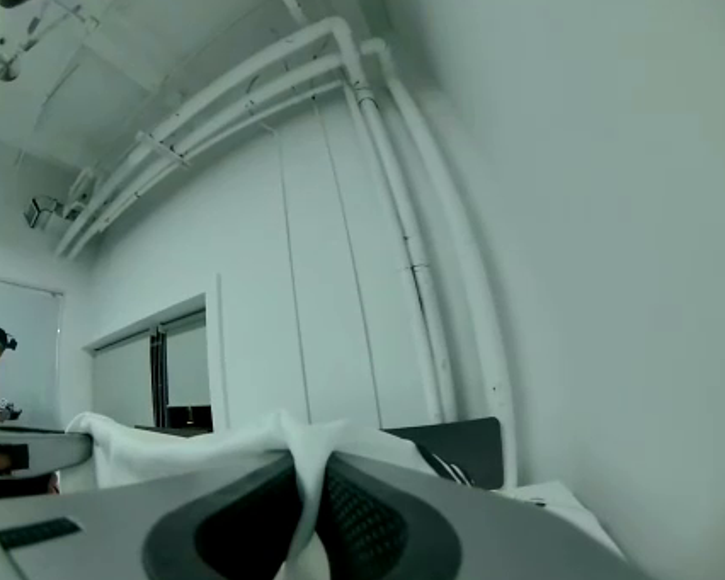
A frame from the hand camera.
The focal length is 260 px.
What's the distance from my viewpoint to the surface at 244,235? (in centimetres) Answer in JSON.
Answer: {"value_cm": 133.0}
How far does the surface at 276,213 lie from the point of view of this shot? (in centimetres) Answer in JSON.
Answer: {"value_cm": 130.1}
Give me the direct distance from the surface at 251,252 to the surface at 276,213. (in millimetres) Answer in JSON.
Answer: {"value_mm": 248}
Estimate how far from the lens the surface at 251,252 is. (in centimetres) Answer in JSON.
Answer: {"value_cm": 128.4}
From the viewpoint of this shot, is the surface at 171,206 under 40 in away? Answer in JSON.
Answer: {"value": false}
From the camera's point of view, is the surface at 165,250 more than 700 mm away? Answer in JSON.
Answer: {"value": true}
